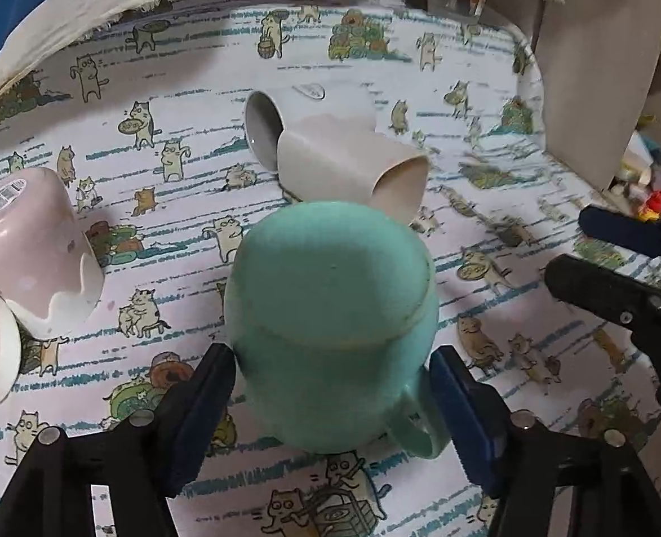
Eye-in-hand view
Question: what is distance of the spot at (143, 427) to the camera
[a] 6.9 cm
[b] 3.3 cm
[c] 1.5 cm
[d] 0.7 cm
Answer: [a]

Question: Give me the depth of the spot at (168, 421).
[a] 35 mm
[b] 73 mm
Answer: [b]

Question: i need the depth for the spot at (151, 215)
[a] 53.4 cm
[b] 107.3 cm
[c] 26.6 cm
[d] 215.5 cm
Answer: [c]

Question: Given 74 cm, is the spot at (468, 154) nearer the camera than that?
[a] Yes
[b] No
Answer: [a]

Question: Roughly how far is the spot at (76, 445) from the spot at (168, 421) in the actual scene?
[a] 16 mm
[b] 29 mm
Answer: [b]

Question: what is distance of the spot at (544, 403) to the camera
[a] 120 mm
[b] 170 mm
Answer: [b]

